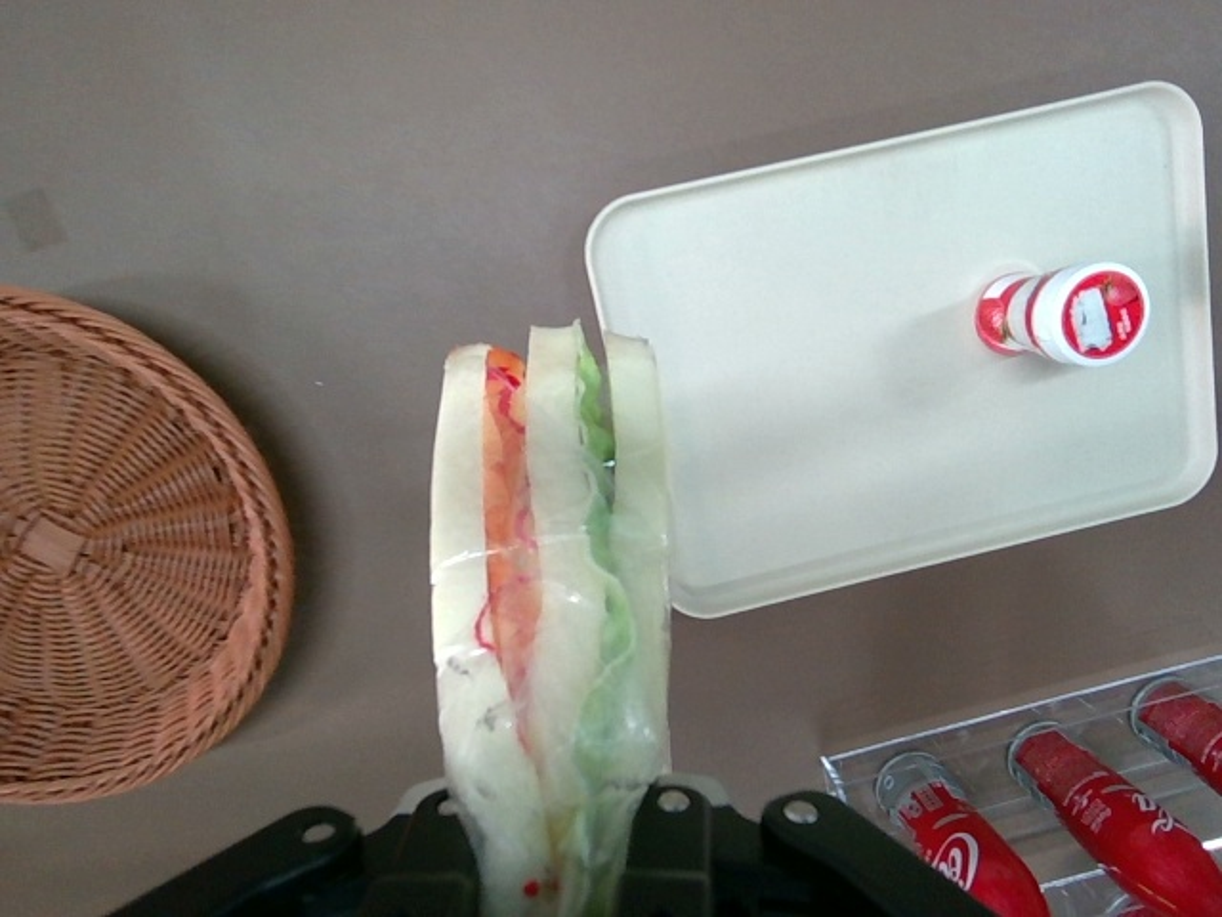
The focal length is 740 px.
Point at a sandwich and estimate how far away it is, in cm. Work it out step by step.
Location: (550, 612)
Edges: (432, 619), (669, 619)
Size in the image = 669 - 432 = 237 px
Real size ≈ 4.2 cm
Depth = focal length * real size / size in the image = 740 * 4.2 / 237 = 13.1 cm
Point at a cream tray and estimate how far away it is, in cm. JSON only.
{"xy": [841, 383], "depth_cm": 45.9}
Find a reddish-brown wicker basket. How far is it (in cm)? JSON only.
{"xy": [115, 575], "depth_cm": 44.0}
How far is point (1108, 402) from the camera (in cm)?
47.5
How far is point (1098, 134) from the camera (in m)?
0.440
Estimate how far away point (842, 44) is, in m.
0.423
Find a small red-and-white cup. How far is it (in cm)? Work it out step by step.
Location: (1064, 316)
Edges: (1056, 273), (1068, 363)
Size in the image = sqrt((1068 - 1056)^2 + (363 - 273)^2) = 91 px
Real size ≈ 4.9 cm
Depth = focal length * real size / size in the image = 740 * 4.9 / 91 = 39.8 cm
